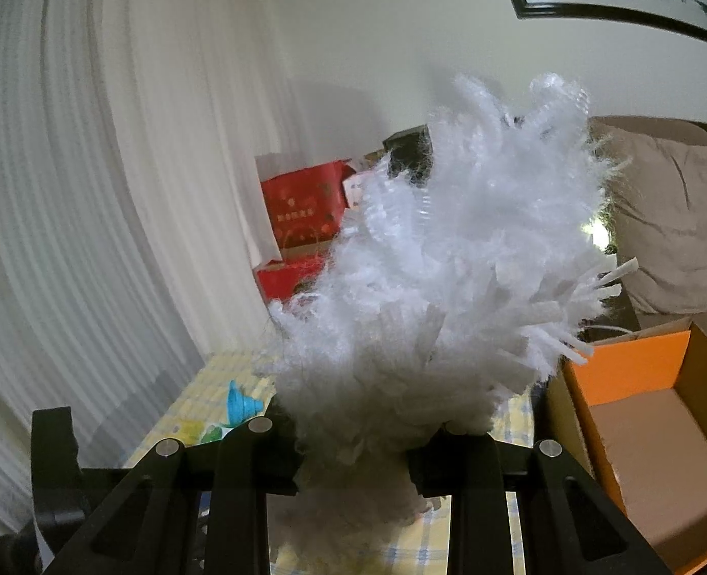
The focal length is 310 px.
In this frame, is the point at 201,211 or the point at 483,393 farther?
the point at 201,211

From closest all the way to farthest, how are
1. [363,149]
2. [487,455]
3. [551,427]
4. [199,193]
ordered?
[487,455]
[551,427]
[199,193]
[363,149]

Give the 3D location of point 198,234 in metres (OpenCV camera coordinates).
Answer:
(-0.372, -0.127, 0.682)

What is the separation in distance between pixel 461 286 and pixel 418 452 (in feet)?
0.148

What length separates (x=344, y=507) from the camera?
0.264ft

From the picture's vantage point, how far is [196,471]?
0.218ft

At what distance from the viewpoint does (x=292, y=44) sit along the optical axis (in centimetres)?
95.9

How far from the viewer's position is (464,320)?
0.238 ft

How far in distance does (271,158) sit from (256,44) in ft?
1.550

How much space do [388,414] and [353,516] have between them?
4.1 cm

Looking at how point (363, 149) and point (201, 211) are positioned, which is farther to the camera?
point (363, 149)

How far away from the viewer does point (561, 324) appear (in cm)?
7.1

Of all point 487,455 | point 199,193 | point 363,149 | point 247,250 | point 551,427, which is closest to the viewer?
point 487,455

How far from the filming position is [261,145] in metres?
0.943

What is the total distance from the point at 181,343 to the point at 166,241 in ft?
0.785

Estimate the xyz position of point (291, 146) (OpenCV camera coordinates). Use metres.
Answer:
(-0.233, -0.528, 1.086)

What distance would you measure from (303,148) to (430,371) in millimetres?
1213

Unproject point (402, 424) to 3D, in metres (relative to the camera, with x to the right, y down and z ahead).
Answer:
(0.012, 0.035, 0.075)

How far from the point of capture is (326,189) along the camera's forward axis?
82.0cm

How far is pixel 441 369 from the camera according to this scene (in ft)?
0.237

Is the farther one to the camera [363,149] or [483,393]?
[363,149]

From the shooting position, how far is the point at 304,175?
2.687 ft
